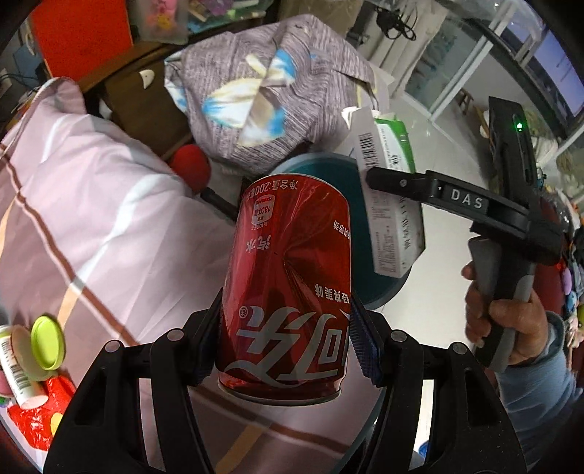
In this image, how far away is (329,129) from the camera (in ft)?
0.952

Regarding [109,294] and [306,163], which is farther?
[306,163]

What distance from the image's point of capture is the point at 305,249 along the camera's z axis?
83 millimetres

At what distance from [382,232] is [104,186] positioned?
0.870ft

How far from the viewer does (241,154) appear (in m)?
0.280

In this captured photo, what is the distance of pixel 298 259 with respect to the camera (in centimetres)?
8.0

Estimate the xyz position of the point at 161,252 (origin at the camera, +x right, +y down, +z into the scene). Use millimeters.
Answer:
(-101, 13, 162)

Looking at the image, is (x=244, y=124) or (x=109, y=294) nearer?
(x=109, y=294)

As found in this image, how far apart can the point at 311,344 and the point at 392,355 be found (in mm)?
31

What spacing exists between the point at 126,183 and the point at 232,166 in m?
0.180

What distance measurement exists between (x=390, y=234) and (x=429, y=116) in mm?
1600

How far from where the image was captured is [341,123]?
30.7 centimetres

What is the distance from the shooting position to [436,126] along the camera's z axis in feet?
3.932

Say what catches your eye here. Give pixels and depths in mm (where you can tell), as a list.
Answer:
- box (391,226): 181 mm
- dented red cola can (288,277): 77 mm
- green-capped tube (33,350)
- red wrapper (33,419)
- pink striped pillow (91,219)
- round teal bin (387,292): 260 mm

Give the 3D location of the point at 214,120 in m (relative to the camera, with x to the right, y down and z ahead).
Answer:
(-0.099, -0.163, 0.272)

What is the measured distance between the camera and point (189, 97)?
11.08 inches

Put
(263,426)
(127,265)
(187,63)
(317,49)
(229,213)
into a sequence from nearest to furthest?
1. (263,426)
2. (127,265)
3. (187,63)
4. (317,49)
5. (229,213)

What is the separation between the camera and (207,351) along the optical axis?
0.072 m
